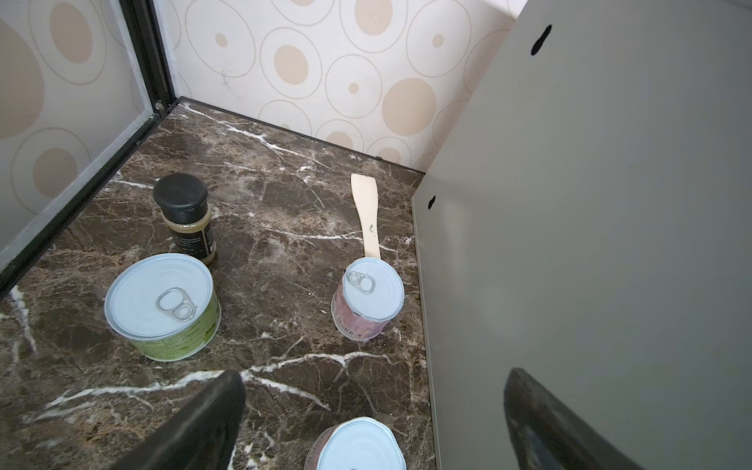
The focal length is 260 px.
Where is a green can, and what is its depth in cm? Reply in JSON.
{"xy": [163, 309], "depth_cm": 22.2}
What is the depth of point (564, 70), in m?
0.222
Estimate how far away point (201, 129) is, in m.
0.434
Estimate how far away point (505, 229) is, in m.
0.252
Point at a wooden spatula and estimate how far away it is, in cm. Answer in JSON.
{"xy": [364, 183], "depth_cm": 48.7}
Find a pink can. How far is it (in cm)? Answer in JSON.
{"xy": [369, 296], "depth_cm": 29.4}
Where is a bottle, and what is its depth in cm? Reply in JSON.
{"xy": [181, 191], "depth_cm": 23.7}
